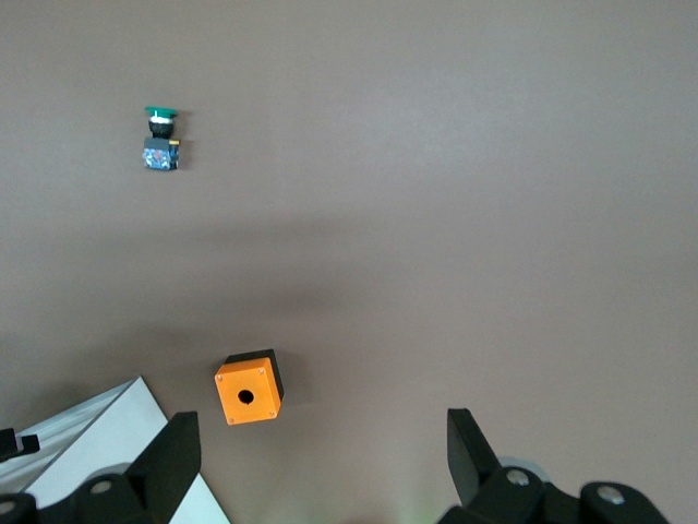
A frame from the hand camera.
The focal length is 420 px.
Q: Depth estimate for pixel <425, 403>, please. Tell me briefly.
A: Depth: 64.8 cm.
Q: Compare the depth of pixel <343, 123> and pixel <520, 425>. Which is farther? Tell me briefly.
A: That's pixel <520, 425>.
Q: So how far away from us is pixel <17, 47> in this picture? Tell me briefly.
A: The camera is 54.7 cm from pixel <17, 47>.
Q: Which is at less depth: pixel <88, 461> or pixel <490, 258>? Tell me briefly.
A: The nearer one is pixel <88, 461>.
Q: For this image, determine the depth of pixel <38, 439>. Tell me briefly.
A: 57.4 cm or so.
